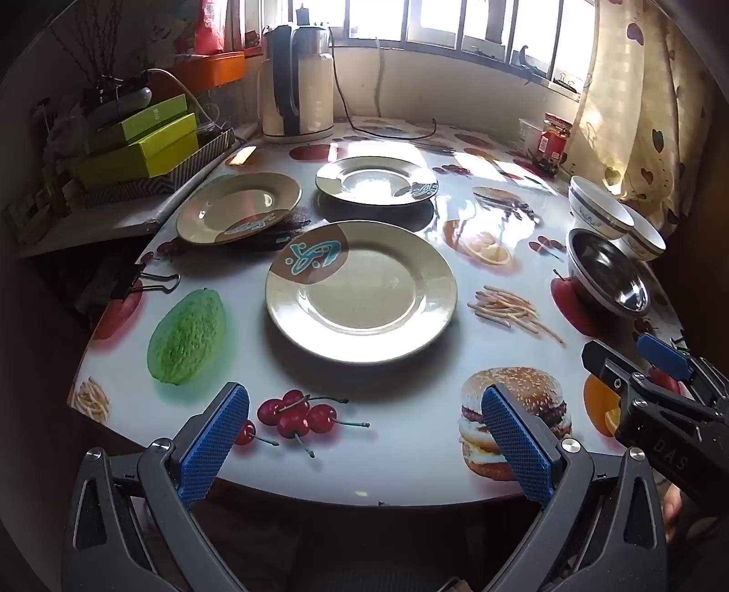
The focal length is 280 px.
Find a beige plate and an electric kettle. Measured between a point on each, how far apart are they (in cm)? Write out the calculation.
Beige plate: pixel (355, 293), depth ≈ 21.4 cm
Electric kettle: pixel (297, 68), depth ≈ 32.9 cm
Difference in the image plane ≈ 39.4 cm
Depth difference = 32.9 − 21.4 = 11.5 cm
Straight-line distance = √(difference in the image plane² + depth difference²) = √(39.4² + 11.5²) = 41.0 cm
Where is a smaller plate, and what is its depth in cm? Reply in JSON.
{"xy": [358, 179], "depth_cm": 33.0}
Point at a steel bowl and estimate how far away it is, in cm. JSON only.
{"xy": [591, 266], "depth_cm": 24.6}
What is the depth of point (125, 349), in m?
0.174
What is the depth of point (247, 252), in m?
0.247
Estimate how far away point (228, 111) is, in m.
0.499
